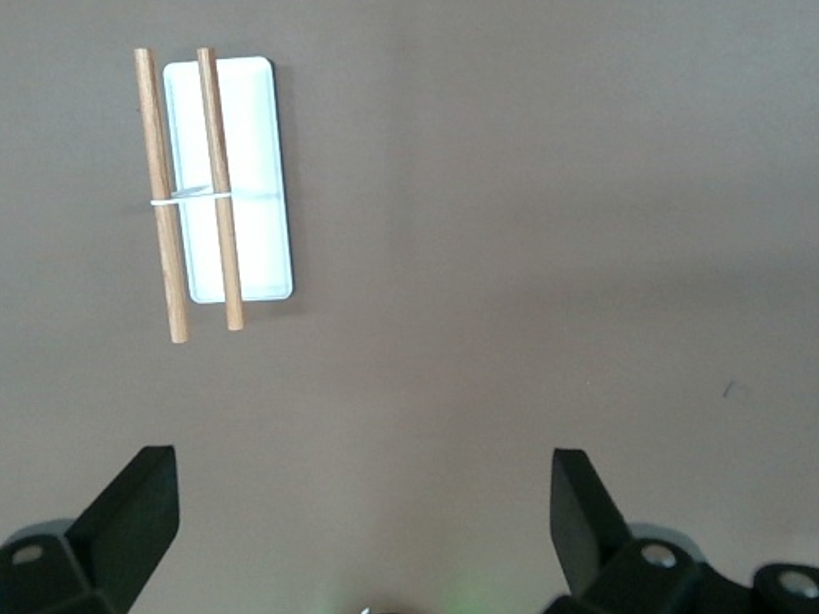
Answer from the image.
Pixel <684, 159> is 0.0 centimetres above the tabletop.
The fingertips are 48.8 centimetres off the tabletop.
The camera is 63.9 centimetres above the tabletop.
